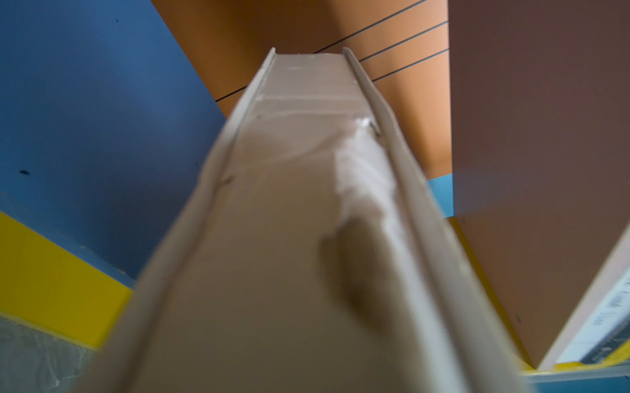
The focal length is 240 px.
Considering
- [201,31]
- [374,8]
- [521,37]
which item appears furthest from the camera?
[201,31]

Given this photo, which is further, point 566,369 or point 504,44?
point 566,369

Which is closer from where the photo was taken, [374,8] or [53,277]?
[53,277]

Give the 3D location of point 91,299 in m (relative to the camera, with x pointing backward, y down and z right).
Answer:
(-0.230, 0.092, -0.214)

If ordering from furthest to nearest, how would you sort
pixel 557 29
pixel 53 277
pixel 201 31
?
1. pixel 201 31
2. pixel 53 277
3. pixel 557 29

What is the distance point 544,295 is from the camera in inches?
7.57

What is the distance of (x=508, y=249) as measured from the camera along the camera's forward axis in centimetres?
23.3

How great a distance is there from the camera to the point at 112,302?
0.806ft

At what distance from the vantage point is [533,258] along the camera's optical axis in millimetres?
196

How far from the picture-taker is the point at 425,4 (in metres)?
0.357

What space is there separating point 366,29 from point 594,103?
340 mm

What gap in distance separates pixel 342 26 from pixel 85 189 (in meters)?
0.389

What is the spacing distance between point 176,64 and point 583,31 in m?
0.287

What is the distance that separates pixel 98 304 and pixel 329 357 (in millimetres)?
274

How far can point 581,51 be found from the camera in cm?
11.3

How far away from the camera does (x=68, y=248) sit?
0.123 metres

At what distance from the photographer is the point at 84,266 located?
23.1cm

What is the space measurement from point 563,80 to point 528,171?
0.213 ft

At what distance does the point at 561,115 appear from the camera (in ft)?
0.437

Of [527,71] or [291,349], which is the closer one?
[291,349]

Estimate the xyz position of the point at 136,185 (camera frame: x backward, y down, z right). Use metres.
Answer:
(-0.163, -0.007, -0.121)

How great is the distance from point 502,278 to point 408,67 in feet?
1.033

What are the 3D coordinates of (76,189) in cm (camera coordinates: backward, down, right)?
(-13.0, -0.3, -13.0)
